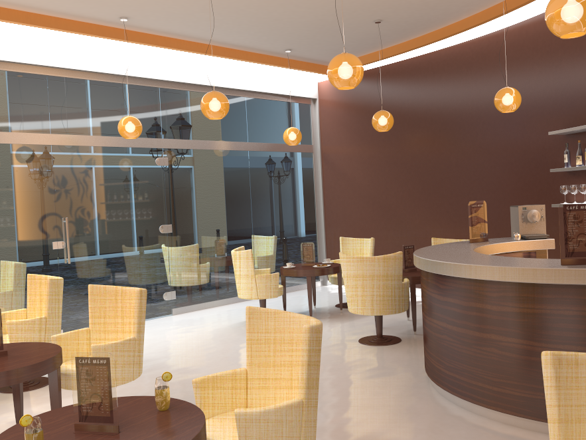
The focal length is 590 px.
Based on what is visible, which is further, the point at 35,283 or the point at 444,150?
the point at 444,150

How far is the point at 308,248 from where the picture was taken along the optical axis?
840 cm

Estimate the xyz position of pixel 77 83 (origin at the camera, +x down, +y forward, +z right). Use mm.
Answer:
(-1826, 7902, -2886)

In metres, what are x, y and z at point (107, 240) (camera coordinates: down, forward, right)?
(0.29, 8.17, -2.56)

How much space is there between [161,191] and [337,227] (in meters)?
3.48

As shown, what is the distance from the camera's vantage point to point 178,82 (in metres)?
8.95

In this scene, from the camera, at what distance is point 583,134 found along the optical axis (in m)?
6.82

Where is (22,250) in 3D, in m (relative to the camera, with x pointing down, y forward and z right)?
(0.38, 7.40, -3.38)

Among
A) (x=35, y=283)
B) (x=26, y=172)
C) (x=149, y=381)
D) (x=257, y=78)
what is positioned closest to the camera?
(x=149, y=381)

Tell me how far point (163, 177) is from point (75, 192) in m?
1.35

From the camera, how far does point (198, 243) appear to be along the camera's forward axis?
919 cm

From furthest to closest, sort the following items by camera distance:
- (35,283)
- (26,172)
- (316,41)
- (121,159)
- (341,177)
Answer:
(341,177), (316,41), (121,159), (26,172), (35,283)

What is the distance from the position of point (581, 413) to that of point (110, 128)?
7363 mm

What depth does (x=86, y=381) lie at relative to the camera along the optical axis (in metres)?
2.50

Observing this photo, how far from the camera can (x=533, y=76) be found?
750 cm

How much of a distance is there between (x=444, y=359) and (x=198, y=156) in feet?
18.9

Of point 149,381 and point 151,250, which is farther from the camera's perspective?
point 151,250

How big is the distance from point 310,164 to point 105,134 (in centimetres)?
400

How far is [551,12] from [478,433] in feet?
8.85

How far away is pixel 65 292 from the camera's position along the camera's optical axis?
7762mm

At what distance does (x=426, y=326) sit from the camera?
4.88m

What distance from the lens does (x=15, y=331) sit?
529cm

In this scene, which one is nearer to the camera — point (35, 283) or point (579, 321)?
point (579, 321)
